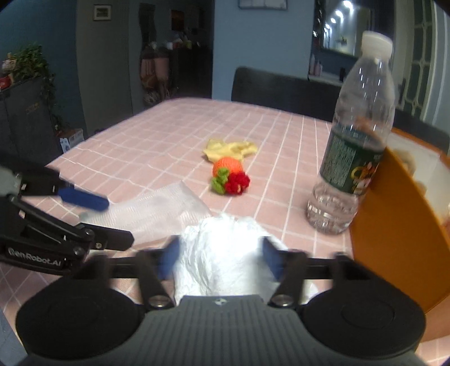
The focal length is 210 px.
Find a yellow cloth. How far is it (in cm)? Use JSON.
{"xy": [230, 149], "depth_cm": 36.5}
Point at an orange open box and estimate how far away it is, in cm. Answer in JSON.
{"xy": [399, 214], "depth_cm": 12.8}
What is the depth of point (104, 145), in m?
0.404
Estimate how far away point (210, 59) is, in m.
3.232
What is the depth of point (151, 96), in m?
2.566
